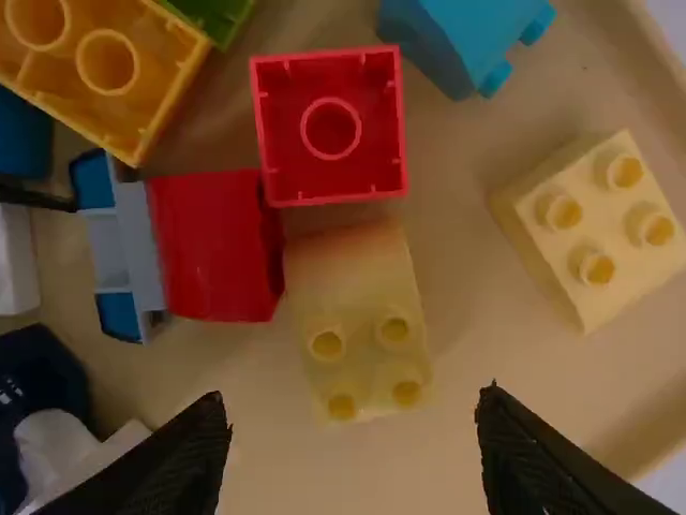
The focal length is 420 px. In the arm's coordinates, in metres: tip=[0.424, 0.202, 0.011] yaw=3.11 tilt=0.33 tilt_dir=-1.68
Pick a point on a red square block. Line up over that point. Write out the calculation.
Red square block: pixel (330, 128)
Spot straight below the gripper: (353, 395)
Offset right in the image ≈ -0.005 m
Offset up in the image ≈ 0.064 m
Image right, in the arm's axes = (cos(yaw), sin(yaw)) = (cos(3.11), sin(3.11)) = (-1.000, 0.032)
Image up, in the arm's axes = (-sin(yaw), cos(yaw)) = (-0.032, -1.000)
Move = offset right · image right + offset up · image up = -0.005 · (-1.000, 0.032) + 0.064 · (-0.032, -1.000) = (0.003, -0.064) m
New position = tip + move = (0.424, 0.202) + (0.003, -0.064) = (0.427, 0.138) m
Distance to move = √(0.003² + (-0.064)²) = 0.064 m
Lined up already (within 0.02 m)? 0.064 ≥ 0.02, so no
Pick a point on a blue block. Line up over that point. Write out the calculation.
Blue block: pixel (461, 37)
Spot straight below the gripper: (353, 395)
Offset right in the image ≈ 0.022 m
Offset up in the image ≈ 0.082 m
Image right, in the arm's axes = (cos(yaw), sin(yaw)) = (cos(3.11), sin(3.11)) = (-1.000, 0.032)
Image up, in the arm's axes = (-sin(yaw), cos(yaw)) = (-0.032, -1.000)
Move = offset right · image right + offset up · image up = 0.022 · (-1.000, 0.032) + 0.082 · (-0.032, -1.000) = (-0.025, -0.081) m
New position = tip + move = (0.424, 0.202) + (-0.025, -0.081) = (0.399, 0.121) m
Distance to move = √((-0.025)² + (-0.081)²) = 0.085 m
Lined up already (within 0.02 m)? 0.085 ≥ 0.02, so no
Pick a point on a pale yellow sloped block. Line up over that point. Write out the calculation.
Pale yellow sloped block: pixel (359, 323)
Spot straight below the gripper: (353, 395)
Offset right in the image ≈ 0.001 m
Offset up in the image ≈ 0.019 m
Image right, in the arm's axes = (cos(yaw), sin(yaw)) = (cos(3.11), sin(3.11)) = (-1.000, 0.032)
Image up, in the arm's axes = (-sin(yaw), cos(yaw)) = (-0.032, -1.000)
Move = offset right · image right + offset up · image up = 0.001 · (-1.000, 0.032) + 0.019 · (-0.032, -1.000) = (-0.002, -0.019) m
New position = tip + move = (0.424, 0.202) + (-0.002, -0.019) = (0.422, 0.183) m
Distance to move = √((-0.002)² + (-0.019)²) = 0.019 m
Lined up already (within 0.02 m)? 0.019 < 0.02, so yes
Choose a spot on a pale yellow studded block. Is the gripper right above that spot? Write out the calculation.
Pale yellow studded block: pixel (590, 230)
Spot straight below the gripper: (353, 395)
Offset right in the image ≈ 0.059 m
Offset up in the image ≈ 0.041 m
Image right, in the arm's axes = (cos(yaw), sin(yaw)) = (cos(3.11), sin(3.11)) = (-1.000, 0.032)
Image up, in the arm's axes = (-sin(yaw), cos(yaw)) = (-0.032, -1.000)
Move = offset right · image right + offset up · image up = 0.059 · (-1.000, 0.032) + 0.041 · (-0.032, -1.000) = (-0.060, -0.039) m
New position = tip + move = (0.424, 0.202) + (-0.060, -0.039) = (0.364, 0.163) m
Distance to move = √((-0.060)² + (-0.039)²) = 0.072 m
Lined up (within 0.02 m)? 0.072 ≥ 0.02, so no
